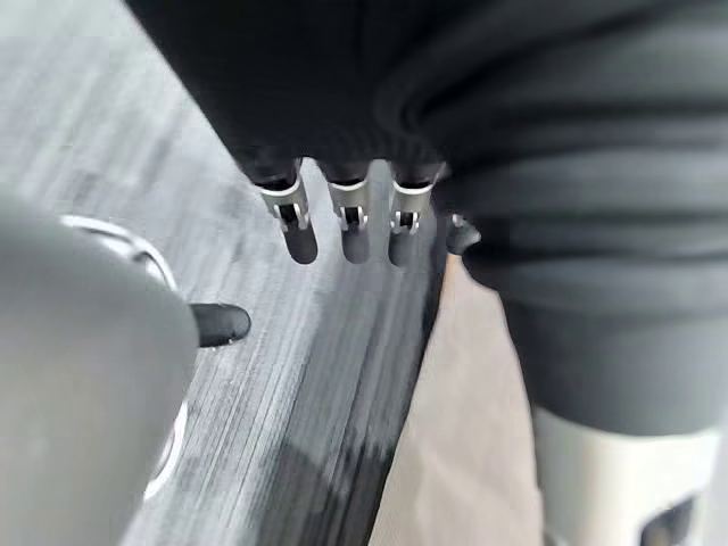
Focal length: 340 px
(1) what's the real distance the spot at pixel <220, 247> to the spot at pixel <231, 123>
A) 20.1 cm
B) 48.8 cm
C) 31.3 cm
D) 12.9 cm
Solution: B
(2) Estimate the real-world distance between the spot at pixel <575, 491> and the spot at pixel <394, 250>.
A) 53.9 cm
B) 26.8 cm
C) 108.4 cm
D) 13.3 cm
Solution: D
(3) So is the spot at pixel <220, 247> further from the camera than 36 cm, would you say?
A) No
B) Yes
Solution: B
